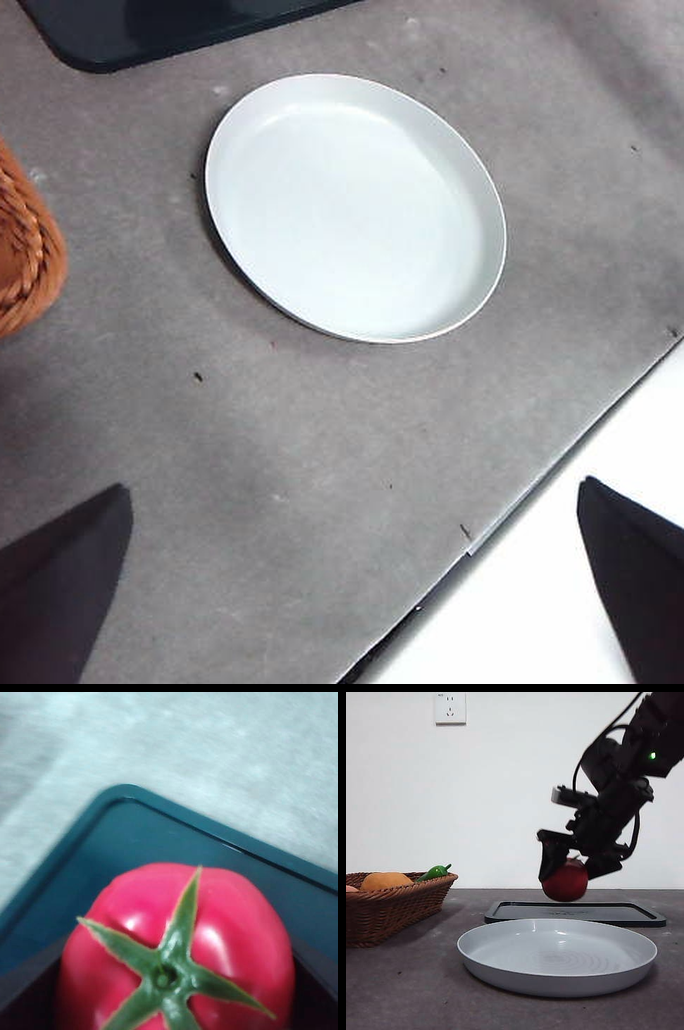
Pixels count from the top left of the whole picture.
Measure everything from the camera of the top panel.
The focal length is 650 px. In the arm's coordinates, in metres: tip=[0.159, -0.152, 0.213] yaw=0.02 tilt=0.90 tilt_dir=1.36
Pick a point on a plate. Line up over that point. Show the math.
Plate: at (355, 205)
Where the gripper would land: (237, 619)
Gap right in the image: about 0.050 m
Gap up in the image: about 0.235 m
Image right, in the arm's axes = (cos(yaw), sin(yaw)) = (cos(0.02), sin(0.02)) = (1.000, 0.020)
Image up, in the arm's axes = (-sin(yaw), cos(yaw)) = (-0.020, 1.000)
Move = gap right * image right + gap up * image up = 0.050 * (1.000, 0.020) + 0.235 * (-0.020, 1.000) = (0.045, 0.236) m
Target = tip + move = (0.159, -0.152) + (0.045, 0.236) = (0.204, 0.084) m
Distance to move = sqrt(0.045^2 + 0.236^2) = 0.240 m
Lined up before the move (within 0.02 m)? 0.240 >= 0.02, so no
